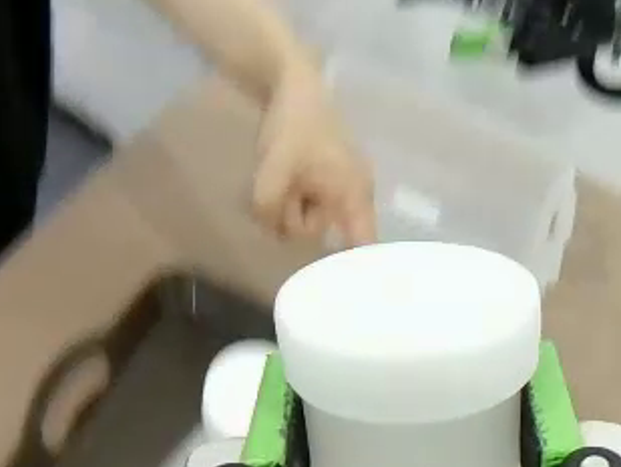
nearest to cam (pixel (x=370, y=457)|pixel (x=115, y=87)): Pixel (x=370, y=457).
nearest to cam (pixel (x=234, y=158)|pixel (x=519, y=43)): Pixel (x=519, y=43).
nearest to cam (pixel (x=151, y=449)|pixel (x=599, y=377)): Pixel (x=151, y=449).
pixel (x=443, y=443) z distance from camera: 4.8 inches.
real distance pixel (x=519, y=43) to pixel (x=151, y=449): 15.7 inches.
Euclidean pixel (x=599, y=377)–pixel (x=234, y=158): 16.4 inches.
pixel (x=370, y=457) / pixel (x=443, y=443) distance: 0.5 inches.
